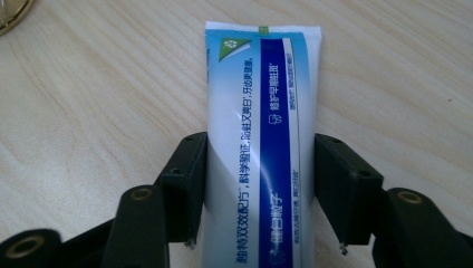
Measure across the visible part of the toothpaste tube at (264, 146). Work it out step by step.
True span: about 3.7 cm
Edges: (208, 145), (312, 147)
Span in the image = sqrt((312 - 208)^2 + (147 - 145)^2) = 104 px
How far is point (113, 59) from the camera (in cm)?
12.6
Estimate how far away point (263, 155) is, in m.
0.080
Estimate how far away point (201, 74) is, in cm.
12.4
